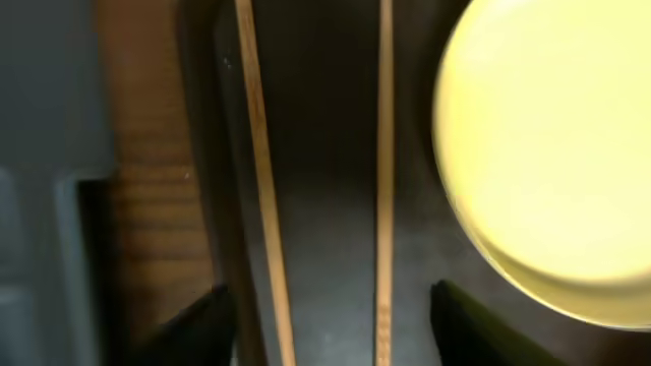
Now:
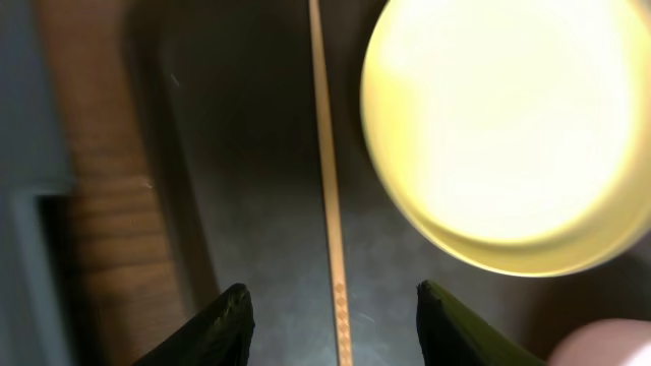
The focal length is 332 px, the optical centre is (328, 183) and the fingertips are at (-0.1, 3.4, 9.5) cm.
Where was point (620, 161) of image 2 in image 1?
out of view
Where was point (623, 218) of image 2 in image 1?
out of view
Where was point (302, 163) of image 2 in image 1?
[356, 170]
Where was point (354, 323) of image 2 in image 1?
[396, 349]
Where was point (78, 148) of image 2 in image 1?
[123, 133]
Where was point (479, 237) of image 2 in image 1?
[543, 268]
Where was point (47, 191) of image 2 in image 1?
[88, 176]
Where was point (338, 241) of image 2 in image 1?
[387, 257]
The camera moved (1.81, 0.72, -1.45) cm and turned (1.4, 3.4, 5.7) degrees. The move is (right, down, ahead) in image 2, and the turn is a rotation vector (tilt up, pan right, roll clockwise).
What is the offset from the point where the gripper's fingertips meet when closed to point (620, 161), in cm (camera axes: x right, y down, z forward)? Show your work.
Same point in image 1: out of view, so can't triangulate
Estimated depth: about 19.5 cm
Right of the camera: about 17.5 cm
Down from the camera: about -1.4 cm
From the fingertips = (right, down, depth) - fingertips = (17.5, -1.4, 19.5) - (-0.1, 3.4, 9.5) = (17.6, -4.8, 10.0) cm
Between the fingers? no
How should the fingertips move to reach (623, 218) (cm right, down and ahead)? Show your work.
Same point in image 1: out of view, so can't triangulate
Estimated depth: about 18.7 cm
Right of the camera: about 16.9 cm
Down from the camera: about 2.0 cm
From the fingertips = (right, down, depth) - fingertips = (16.9, 2.0, 18.7) - (-0.1, 3.4, 9.5) = (17.0, -1.4, 9.2) cm
Between the fingers? no
